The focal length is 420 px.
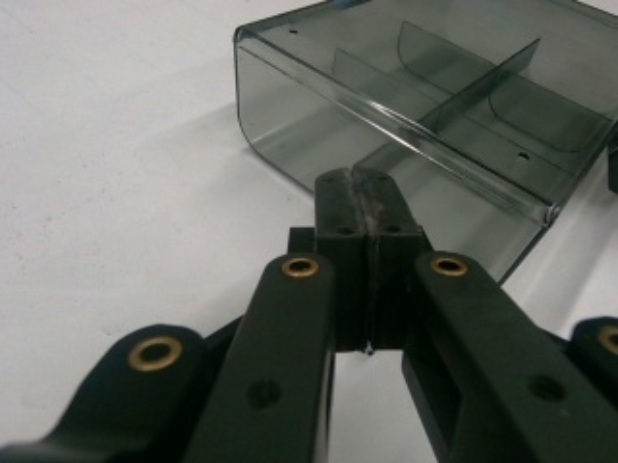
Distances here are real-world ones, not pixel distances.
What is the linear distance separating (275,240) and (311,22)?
0.10 m

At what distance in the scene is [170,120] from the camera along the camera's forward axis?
7.50 inches

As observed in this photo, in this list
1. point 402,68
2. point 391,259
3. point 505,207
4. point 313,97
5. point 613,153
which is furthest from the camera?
point 402,68

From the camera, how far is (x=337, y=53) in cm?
19.8

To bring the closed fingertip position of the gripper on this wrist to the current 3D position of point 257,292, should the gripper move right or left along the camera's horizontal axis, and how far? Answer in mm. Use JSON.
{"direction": "left", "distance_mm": 18}

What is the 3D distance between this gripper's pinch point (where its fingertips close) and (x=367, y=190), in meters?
0.009

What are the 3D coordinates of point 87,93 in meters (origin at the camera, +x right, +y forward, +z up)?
(-0.101, 0.195, 0.063)

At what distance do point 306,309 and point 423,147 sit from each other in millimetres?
73

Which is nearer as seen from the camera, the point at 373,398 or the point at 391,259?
the point at 391,259

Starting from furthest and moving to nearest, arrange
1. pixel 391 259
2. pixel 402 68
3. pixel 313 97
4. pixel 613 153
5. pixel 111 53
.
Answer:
pixel 402 68 → pixel 111 53 → pixel 613 153 → pixel 313 97 → pixel 391 259

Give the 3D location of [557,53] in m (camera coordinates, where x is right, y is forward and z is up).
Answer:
(0.144, 0.234, 0.103)

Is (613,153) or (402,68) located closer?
(613,153)

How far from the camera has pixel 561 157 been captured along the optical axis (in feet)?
0.68

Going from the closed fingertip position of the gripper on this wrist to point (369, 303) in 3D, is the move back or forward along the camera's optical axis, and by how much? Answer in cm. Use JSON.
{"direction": "back", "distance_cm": 2.3}

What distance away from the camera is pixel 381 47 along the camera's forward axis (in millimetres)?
227

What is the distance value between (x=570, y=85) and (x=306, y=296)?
9.72 inches

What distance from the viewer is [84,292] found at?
0.13 m

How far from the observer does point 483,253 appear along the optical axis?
0.409ft

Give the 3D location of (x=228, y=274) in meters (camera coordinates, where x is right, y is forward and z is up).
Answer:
(-0.026, 0.140, -0.014)

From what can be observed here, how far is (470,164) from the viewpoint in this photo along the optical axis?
11.3 centimetres

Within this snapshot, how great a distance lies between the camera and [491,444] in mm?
50

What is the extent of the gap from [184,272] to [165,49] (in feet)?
0.50

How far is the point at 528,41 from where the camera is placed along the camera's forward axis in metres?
0.24

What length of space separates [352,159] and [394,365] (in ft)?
0.22

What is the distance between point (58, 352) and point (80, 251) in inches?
1.37

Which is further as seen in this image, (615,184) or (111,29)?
(111,29)

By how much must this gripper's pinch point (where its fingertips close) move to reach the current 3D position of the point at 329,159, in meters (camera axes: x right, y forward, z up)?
(-0.002, 0.044, 0.022)
